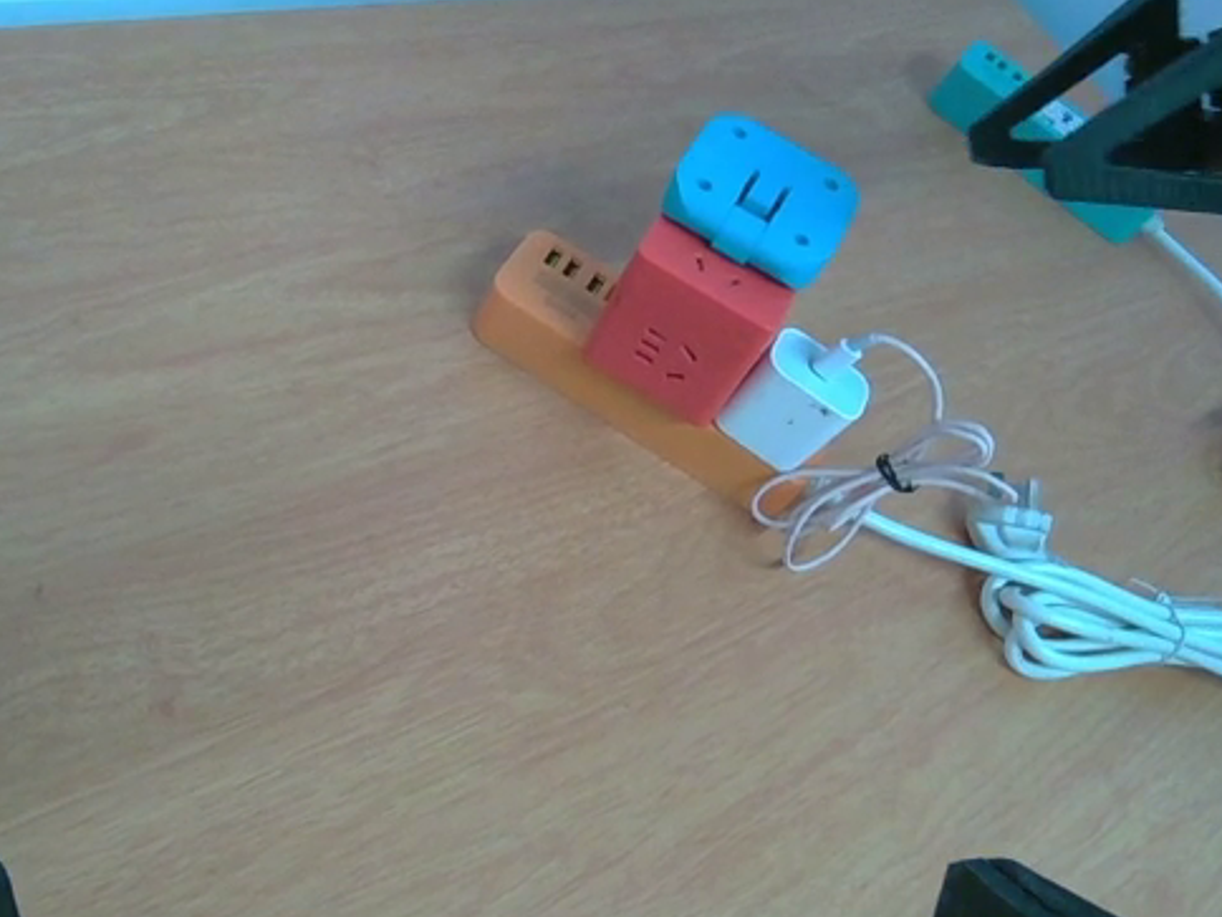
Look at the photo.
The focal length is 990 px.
1. Placing cropped thumbnails of the plug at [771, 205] and the green USB charger side by side in their original left-to-right order, which would be at the right end, the plug or the green USB charger?
The green USB charger.
2. Assuming the lens faces south, is the plug east or west of the green USB charger?
East.
3. Suppose a leash fixed at the camera lets a toy go as far as the plug at most. Could the toy get to the green USB charger?
No.
